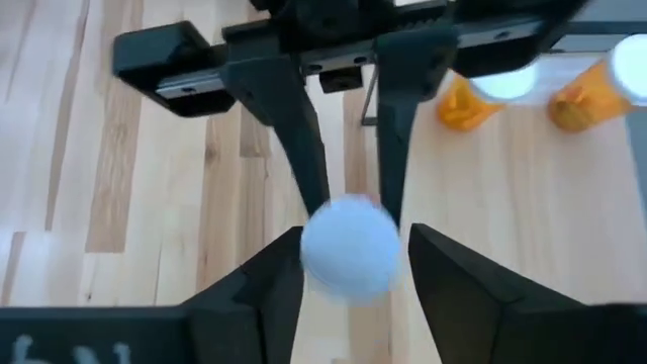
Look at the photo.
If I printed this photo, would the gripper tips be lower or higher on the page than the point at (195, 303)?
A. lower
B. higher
B
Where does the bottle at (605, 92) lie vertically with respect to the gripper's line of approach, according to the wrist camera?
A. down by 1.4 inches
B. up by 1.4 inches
B
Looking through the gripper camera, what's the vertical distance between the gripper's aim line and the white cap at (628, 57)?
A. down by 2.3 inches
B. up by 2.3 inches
B
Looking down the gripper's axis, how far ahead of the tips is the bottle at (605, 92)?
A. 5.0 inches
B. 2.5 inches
A
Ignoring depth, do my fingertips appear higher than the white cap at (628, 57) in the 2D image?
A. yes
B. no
B
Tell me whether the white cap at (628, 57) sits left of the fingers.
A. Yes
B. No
B
